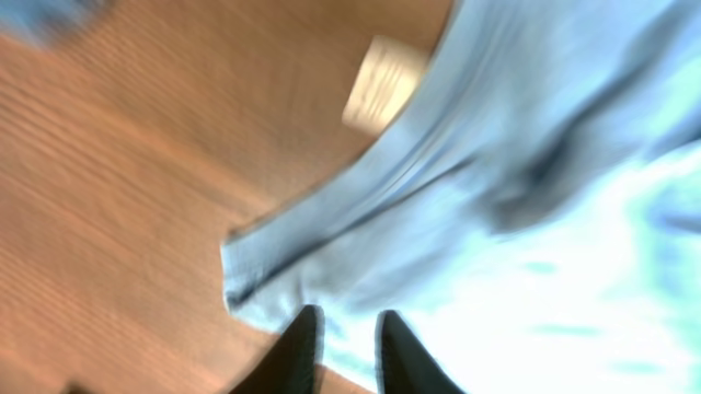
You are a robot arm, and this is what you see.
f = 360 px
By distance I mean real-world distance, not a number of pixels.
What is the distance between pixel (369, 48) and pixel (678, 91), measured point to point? Roughly 11.3 cm.
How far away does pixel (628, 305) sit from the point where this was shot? Roughly 15.6 cm.
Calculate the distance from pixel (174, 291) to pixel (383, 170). Roughly 13.5 cm.
